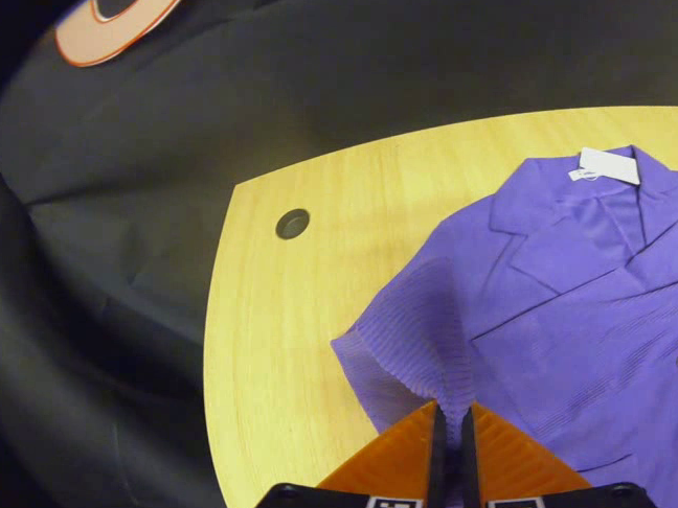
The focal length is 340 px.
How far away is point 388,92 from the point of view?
1.317 ft

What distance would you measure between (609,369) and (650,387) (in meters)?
0.053

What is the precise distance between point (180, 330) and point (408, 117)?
803mm

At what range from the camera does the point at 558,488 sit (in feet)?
0.175

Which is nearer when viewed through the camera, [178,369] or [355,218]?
[355,218]

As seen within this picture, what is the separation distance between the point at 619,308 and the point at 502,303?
129 mm

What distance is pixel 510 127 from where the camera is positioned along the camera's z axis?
17.46 inches

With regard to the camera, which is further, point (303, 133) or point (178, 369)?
point (178, 369)

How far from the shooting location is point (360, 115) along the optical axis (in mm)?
451

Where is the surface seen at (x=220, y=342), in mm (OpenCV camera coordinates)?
(-177, 133, 444)

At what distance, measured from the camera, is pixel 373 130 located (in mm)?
483

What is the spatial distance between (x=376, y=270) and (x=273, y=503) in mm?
351

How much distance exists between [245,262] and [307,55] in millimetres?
333

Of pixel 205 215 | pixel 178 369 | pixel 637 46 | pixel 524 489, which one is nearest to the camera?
pixel 524 489

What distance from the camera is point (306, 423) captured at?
0.330 metres

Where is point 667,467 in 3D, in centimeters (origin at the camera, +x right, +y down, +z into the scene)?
(28.1, 23.7, 13.2)

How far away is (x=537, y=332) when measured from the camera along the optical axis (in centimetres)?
27.7

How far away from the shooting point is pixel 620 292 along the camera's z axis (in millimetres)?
253

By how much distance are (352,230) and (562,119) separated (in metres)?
0.391

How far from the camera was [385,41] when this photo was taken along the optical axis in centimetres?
31.8

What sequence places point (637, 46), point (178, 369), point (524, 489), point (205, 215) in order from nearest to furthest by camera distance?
point (524, 489) < point (637, 46) < point (205, 215) < point (178, 369)

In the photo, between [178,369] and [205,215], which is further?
[178,369]

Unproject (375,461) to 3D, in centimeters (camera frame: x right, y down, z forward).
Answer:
(0.6, 7.4, 8.8)
